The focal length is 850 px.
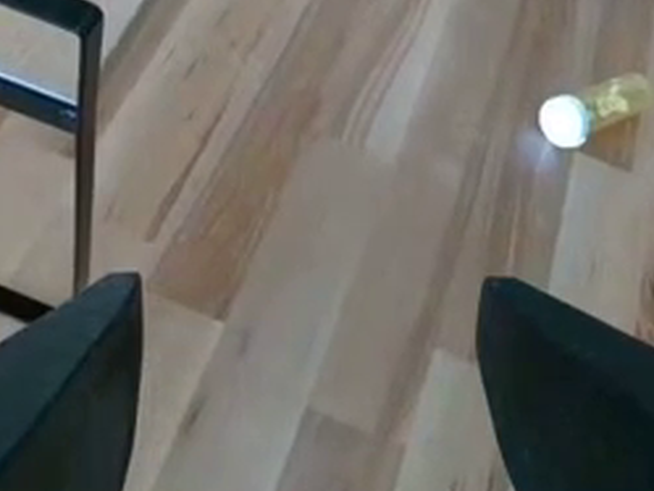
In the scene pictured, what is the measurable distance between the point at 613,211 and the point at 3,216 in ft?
0.98

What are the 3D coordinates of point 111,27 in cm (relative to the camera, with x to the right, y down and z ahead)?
(-6.3, -6.3, 23.8)

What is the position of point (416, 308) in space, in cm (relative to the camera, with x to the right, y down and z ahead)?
(3.9, 2.7, 39.1)

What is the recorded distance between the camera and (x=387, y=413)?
1.192ft

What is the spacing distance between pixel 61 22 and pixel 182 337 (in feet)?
0.61

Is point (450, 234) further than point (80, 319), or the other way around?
point (450, 234)

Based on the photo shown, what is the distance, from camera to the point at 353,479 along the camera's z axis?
1.136 feet

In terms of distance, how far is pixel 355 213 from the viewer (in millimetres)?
408

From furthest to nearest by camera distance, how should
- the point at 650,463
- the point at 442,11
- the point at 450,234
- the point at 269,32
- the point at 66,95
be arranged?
the point at 442,11 → the point at 269,32 → the point at 450,234 → the point at 66,95 → the point at 650,463

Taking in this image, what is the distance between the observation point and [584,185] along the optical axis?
1.479 feet

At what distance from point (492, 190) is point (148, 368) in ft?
0.64

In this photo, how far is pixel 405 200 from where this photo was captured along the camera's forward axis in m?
0.42

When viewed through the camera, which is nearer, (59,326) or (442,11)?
(59,326)

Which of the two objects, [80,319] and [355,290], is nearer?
[80,319]

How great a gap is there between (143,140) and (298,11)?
127 mm

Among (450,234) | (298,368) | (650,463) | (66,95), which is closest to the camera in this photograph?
(650,463)

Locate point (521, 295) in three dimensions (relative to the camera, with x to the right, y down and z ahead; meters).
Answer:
(0.022, 0.006, 0.102)

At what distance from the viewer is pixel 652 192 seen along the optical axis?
46.0 centimetres

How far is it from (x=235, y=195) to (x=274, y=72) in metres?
0.08

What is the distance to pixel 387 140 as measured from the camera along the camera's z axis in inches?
17.13

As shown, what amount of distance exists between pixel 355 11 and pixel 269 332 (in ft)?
0.67

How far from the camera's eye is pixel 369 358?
37.3cm

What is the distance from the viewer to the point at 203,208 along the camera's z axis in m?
0.39
